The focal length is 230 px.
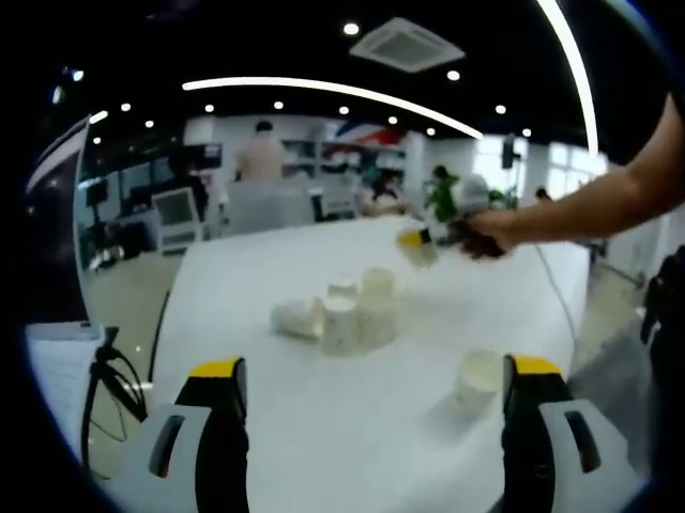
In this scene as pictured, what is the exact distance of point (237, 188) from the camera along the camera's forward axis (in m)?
0.957

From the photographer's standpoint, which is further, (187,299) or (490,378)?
(187,299)

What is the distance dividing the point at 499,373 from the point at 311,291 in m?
0.445

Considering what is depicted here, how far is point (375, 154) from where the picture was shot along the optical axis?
18.083 ft

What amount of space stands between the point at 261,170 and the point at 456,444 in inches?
98.28

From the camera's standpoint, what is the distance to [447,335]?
1.355 feet

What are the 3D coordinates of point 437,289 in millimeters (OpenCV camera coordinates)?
(192, 70, 587)

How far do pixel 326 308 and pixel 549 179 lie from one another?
565.8cm

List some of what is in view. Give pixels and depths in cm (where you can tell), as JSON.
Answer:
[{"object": "single upright cup", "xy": [478, 379], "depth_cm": 21.4}, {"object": "white table", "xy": [321, 428], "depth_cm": 22.8}, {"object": "black stand", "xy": [107, 374]}]

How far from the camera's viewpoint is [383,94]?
3437 mm

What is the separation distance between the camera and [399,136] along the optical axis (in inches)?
220.00

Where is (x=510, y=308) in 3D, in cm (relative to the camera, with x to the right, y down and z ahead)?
(37.3, 11.8, 49.7)

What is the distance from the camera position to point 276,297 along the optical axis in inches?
20.00

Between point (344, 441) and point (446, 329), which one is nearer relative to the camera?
point (344, 441)

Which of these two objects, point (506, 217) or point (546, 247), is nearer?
point (506, 217)

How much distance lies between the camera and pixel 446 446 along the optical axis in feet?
0.657

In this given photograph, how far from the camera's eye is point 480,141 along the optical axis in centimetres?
478.2

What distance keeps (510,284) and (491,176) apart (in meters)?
5.422
